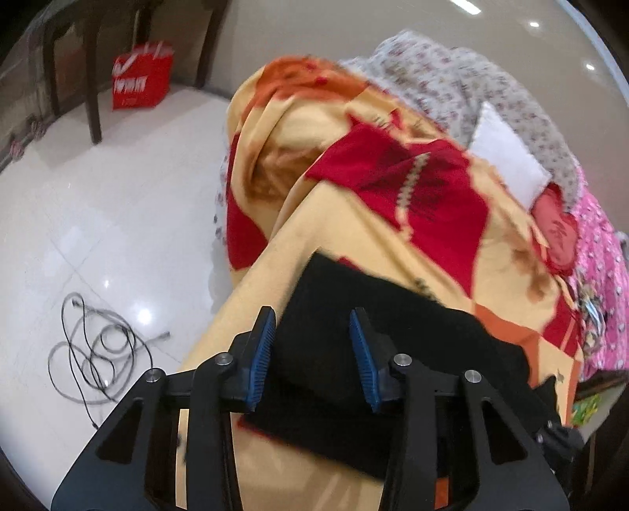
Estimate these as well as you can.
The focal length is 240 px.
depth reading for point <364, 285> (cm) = 16.9
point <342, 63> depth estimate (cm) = 64.1
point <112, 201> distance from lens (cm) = 64.6
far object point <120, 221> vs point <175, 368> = point <120, 221>
